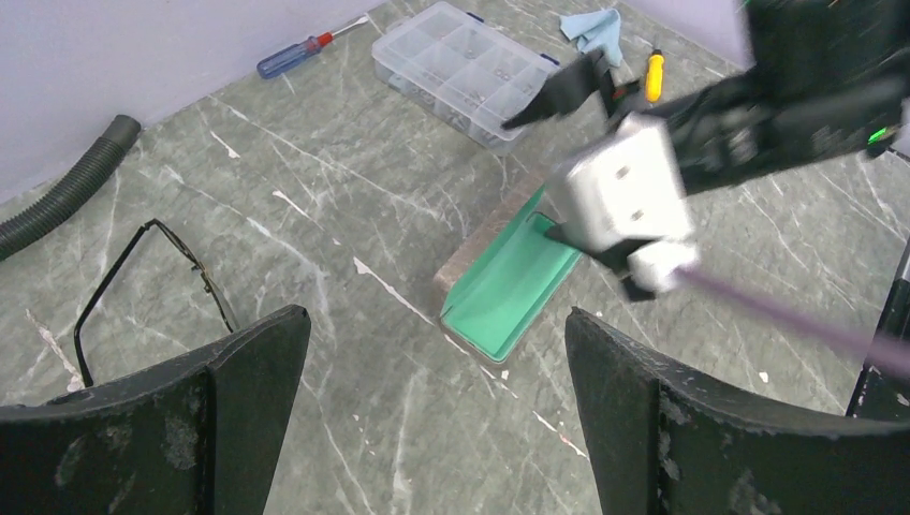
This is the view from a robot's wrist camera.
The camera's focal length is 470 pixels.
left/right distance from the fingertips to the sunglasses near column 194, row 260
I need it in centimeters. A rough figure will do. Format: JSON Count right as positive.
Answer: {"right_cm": -23}
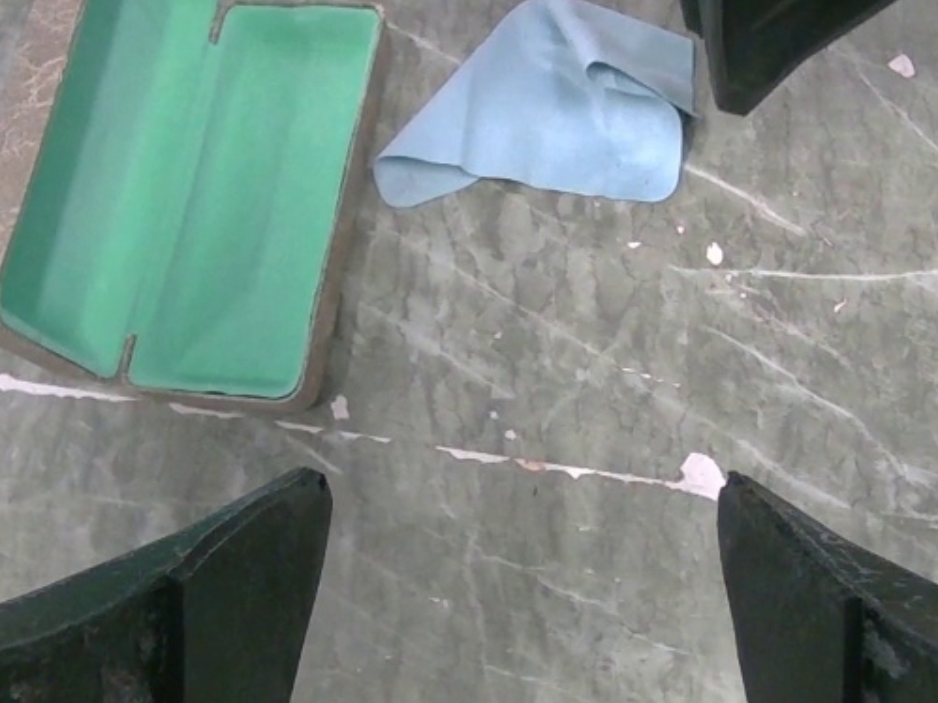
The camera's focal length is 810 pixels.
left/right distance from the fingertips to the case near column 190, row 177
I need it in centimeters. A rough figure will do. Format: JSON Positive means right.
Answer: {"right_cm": -13}
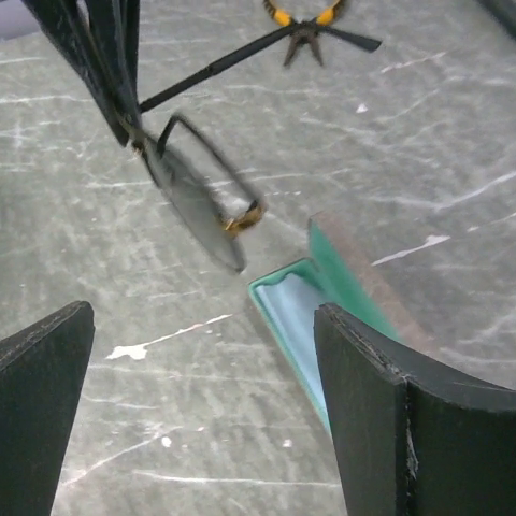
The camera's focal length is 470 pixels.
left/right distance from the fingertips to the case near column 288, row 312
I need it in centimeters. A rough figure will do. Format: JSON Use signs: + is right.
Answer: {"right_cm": 6}
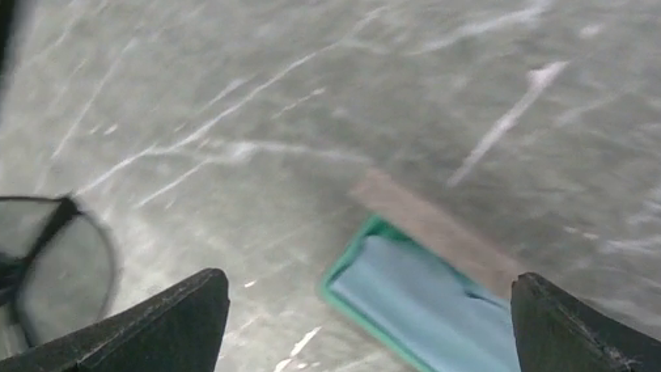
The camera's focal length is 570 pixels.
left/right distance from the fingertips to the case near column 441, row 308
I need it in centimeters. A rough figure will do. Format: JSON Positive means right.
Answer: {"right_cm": 3}
